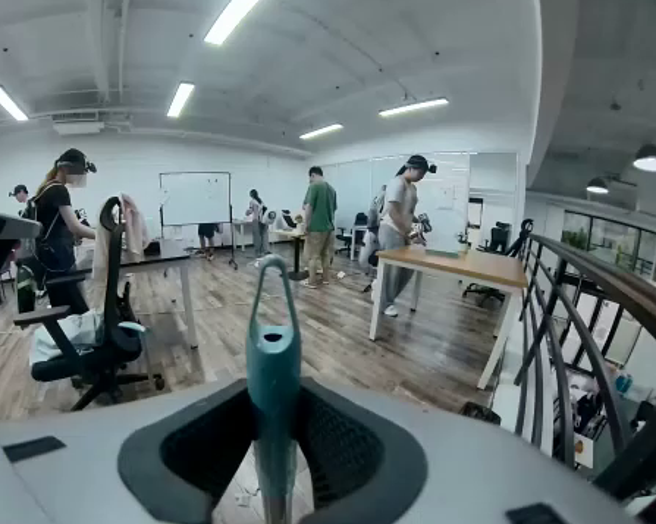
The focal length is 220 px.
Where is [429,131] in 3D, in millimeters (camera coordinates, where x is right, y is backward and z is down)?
(2169, -4195, -2656)

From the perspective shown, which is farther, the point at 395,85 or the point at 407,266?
the point at 395,85

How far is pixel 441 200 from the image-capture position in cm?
431.6

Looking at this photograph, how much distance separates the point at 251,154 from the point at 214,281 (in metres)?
3.882

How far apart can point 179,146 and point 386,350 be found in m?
5.534

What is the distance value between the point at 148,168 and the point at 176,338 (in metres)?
4.245

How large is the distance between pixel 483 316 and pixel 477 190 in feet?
8.659

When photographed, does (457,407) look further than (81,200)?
No

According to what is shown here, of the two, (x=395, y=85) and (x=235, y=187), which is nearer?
(x=395, y=85)

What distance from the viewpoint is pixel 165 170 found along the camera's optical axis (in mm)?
3855

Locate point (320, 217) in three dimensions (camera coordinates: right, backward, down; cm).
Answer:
(-8.4, -277.6, -55.4)

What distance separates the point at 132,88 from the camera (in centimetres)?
252.0

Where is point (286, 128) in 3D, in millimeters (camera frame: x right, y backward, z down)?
(-976, -5411, -3612)

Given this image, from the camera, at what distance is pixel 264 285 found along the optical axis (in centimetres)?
300.3

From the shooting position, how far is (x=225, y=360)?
139.1cm

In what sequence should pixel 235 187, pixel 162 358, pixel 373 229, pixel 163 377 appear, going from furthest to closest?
pixel 235 187
pixel 373 229
pixel 162 358
pixel 163 377

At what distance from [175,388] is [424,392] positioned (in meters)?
1.575

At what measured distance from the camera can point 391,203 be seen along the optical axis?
196.3 cm

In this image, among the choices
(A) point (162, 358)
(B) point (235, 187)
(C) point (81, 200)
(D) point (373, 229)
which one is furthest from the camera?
(B) point (235, 187)

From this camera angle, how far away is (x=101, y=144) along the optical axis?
108.96 inches

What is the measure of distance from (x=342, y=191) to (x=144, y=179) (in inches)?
189.57

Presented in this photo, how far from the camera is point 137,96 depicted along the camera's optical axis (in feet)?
8.931

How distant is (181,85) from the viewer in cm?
212.8
